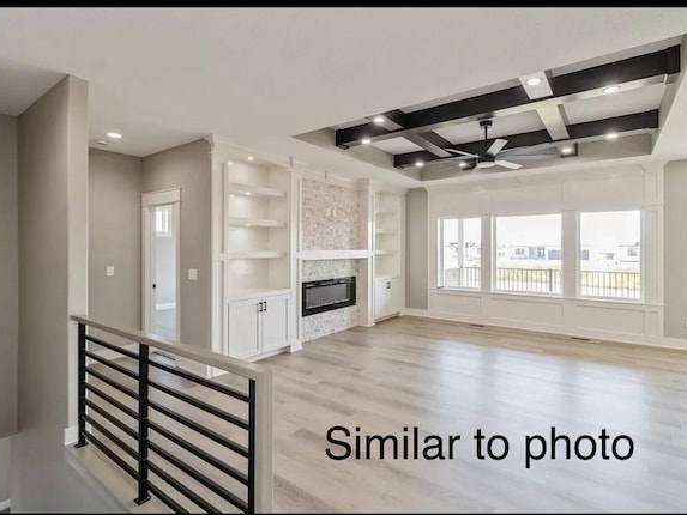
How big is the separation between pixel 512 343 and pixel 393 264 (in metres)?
2.90

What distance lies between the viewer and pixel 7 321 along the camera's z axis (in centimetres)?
354

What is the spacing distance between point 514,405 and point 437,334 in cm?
275

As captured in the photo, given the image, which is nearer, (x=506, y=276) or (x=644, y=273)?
(x=644, y=273)

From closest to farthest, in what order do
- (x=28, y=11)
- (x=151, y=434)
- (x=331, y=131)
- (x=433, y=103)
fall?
1. (x=28, y=11)
2. (x=151, y=434)
3. (x=433, y=103)
4. (x=331, y=131)

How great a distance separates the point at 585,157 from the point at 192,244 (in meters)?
5.30

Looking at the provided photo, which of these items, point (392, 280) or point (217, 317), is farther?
point (392, 280)

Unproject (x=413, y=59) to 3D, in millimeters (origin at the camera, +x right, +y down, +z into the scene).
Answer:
(447, -1269, 2438)

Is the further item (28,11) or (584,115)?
(584,115)

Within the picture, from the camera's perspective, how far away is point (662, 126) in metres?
3.75

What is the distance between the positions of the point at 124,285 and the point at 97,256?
475 mm

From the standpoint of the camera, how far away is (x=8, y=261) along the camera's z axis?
354 cm

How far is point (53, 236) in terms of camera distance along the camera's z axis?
2.94 meters

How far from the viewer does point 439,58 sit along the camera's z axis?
2418 millimetres

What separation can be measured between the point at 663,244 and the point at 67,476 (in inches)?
268

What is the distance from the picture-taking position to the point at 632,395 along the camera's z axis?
135 inches

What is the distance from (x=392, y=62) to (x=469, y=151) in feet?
10.4

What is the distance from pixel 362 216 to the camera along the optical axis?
264 inches

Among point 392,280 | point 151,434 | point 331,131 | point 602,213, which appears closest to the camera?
point 151,434

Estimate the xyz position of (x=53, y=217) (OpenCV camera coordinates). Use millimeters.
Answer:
(-2177, -302, 2940)

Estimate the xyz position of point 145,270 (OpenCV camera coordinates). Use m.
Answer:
(-2.57, 0.16, 5.07)

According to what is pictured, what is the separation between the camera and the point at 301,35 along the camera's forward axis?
2181 millimetres

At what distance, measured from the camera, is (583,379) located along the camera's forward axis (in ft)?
12.7
